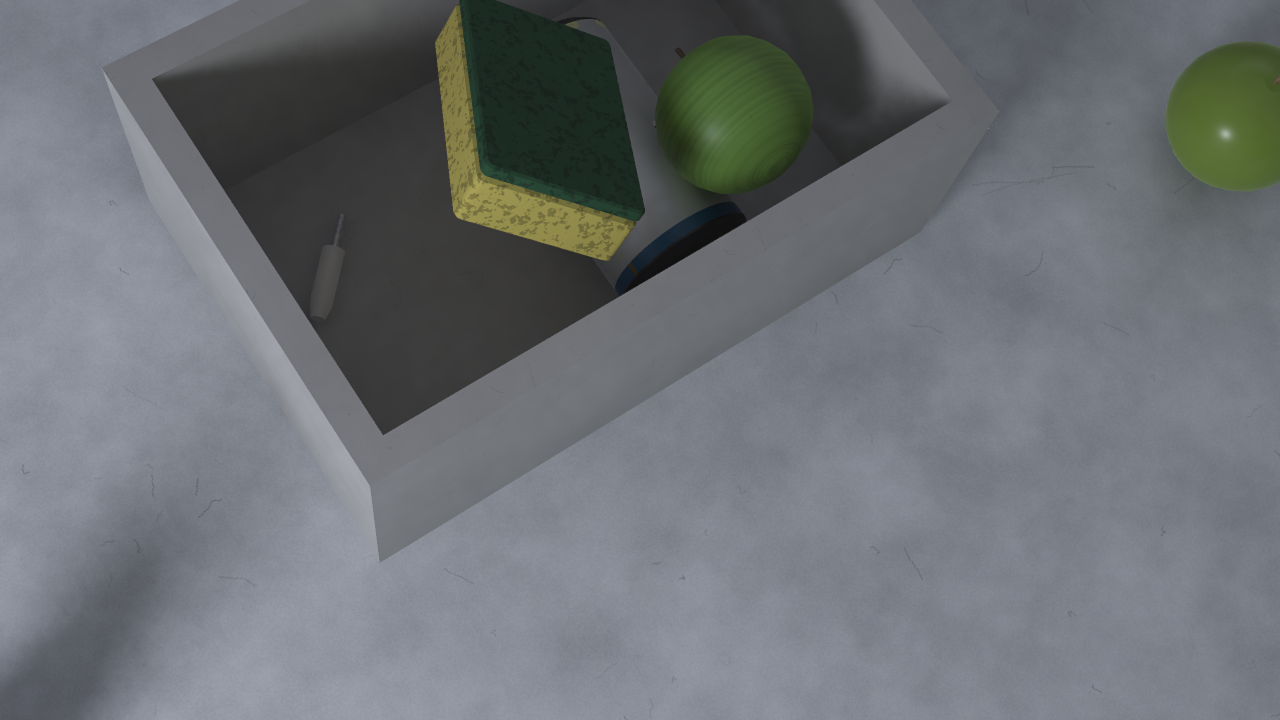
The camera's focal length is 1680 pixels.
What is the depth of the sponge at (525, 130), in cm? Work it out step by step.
Actual size ≈ 7.5 cm
Endpoints: (446, 139), (625, 120)
Size in pixels = √((625 - 446)² + (139 - 120)²) = 180 px
Distance = focal length · actual size / size in pixels = 1680 · 7.5 / 180 = 70.0 cm
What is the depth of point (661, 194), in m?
0.721
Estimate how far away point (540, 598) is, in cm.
72.5
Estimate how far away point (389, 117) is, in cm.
79.2
